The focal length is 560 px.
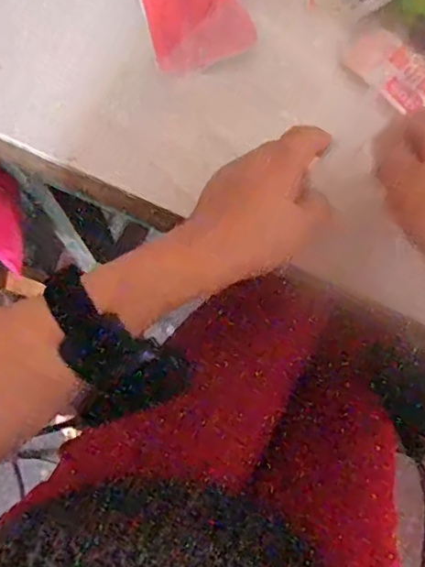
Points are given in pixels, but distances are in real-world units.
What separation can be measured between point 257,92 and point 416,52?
0.395 feet

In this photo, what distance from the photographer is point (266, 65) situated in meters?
0.418

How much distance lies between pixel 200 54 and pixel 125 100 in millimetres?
65

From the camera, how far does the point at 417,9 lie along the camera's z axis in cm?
40.4

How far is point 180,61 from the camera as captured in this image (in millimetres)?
417

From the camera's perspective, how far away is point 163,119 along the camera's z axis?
0.416 m

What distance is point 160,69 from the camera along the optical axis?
1.362 ft

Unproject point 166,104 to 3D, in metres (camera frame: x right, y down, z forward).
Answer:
(-0.033, -0.130, 0.415)

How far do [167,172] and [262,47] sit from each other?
0.116 m

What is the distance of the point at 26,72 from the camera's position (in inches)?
16.22

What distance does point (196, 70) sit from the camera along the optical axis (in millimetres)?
417

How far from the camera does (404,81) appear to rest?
1.334 ft

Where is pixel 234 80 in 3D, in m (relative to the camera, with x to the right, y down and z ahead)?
(0.017, -0.150, 0.418)

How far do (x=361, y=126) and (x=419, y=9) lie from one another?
94 millimetres

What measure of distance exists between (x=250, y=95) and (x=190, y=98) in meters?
0.044

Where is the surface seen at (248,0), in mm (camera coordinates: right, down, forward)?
(28, -211, 425)

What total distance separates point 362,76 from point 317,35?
47 millimetres

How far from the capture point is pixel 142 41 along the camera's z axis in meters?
0.421
